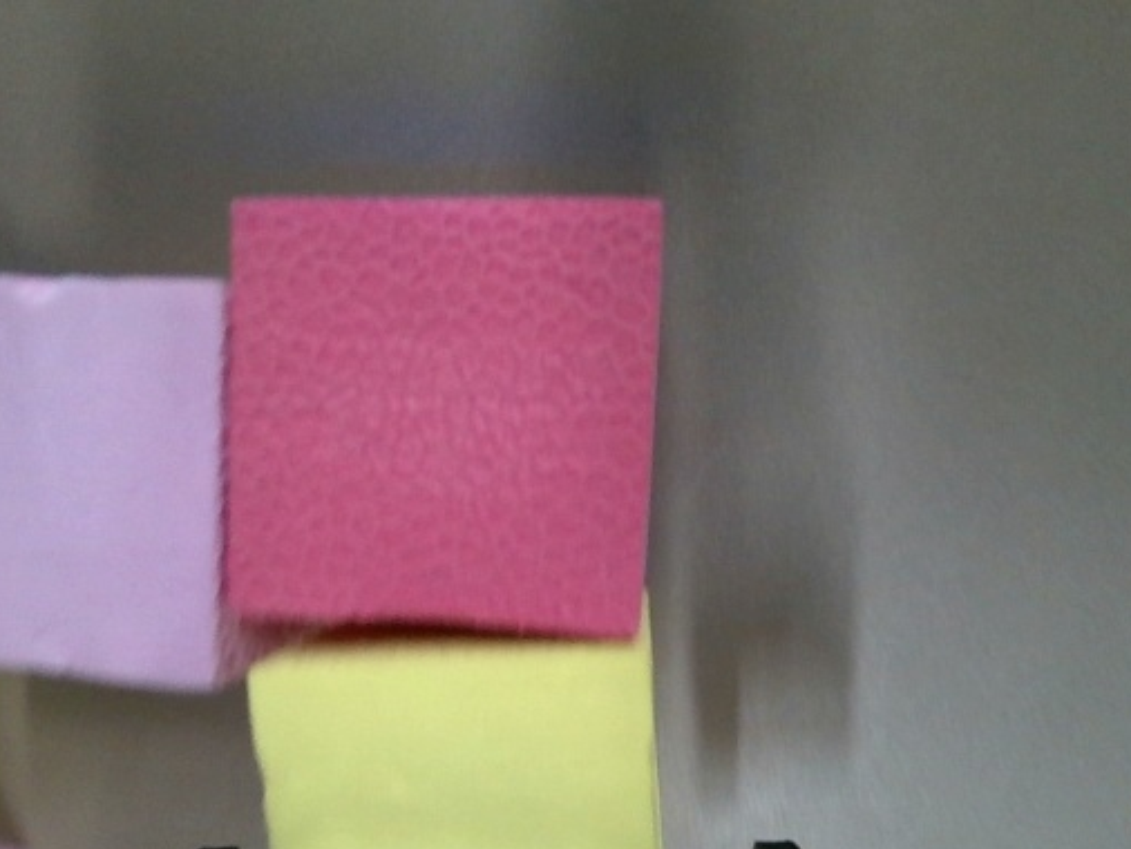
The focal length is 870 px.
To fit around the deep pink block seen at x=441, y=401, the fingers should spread 56 mm.
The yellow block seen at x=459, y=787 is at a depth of 121 mm.
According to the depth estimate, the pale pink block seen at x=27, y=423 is 113 mm from the camera.
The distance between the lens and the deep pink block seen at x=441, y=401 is 113 mm.
